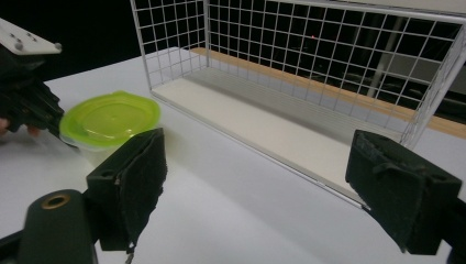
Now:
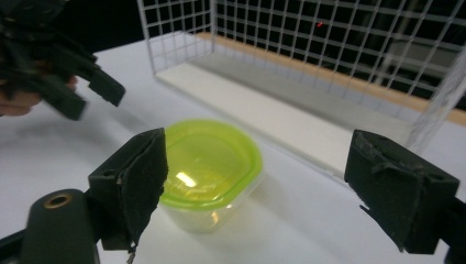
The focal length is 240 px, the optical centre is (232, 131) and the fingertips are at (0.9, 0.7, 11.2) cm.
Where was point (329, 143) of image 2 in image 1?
[320, 154]
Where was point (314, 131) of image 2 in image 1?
[307, 142]
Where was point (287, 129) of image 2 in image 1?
[280, 141]
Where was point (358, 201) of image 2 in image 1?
[353, 208]
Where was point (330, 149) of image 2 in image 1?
[321, 159]
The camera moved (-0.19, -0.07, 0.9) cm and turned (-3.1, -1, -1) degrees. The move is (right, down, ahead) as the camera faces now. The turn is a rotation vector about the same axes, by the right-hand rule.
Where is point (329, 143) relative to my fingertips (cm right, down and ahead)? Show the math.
In image 1: (320, 154)
Lens distortion: small
Corrected for the turn = (320, 154) rotated by (3.1, 1, 1) degrees = (324, 143)
Disparity in x = 324 - 329 = -5 px, too small to triangulate
Depth by eye: about 29.5 cm
Right of the camera = (x - centre x) * depth / focal length = (329 - 232) * 29.5 / 240 = 11.9 cm
Down from the camera = (y - centre y) * depth / focal length = (143 - 131) * 29.5 / 240 = 1.5 cm
From the fingertips = (right, down, depth) - fingertips = (11.9, 1.5, 29.5) - (0.9, 0.7, 11.2) = (11.0, 0.8, 18.3) cm
Between the fingers? no
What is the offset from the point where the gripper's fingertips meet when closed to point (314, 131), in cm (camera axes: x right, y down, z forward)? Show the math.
In image 1: (307, 142)
Lens distortion: small
Corrected for the turn = (307, 142) rotated by (3.1, 1, 1) degrees = (311, 130)
Disparity in x = 311 - 314 = -3 px, too small to triangulate
Depth by eye: about 31.4 cm
Right of the camera = (x - centre x) * depth / focal length = (314 - 232) * 31.4 / 240 = 10.7 cm
Down from the camera = (y - centre y) * depth / focal length = (131 - 131) * 31.4 / 240 = 0.0 cm
From the fingertips = (right, down, depth) - fingertips = (10.7, 0.0, 31.4) - (0.9, 0.7, 11.2) = (9.8, -0.7, 20.2) cm
Between the fingers? no
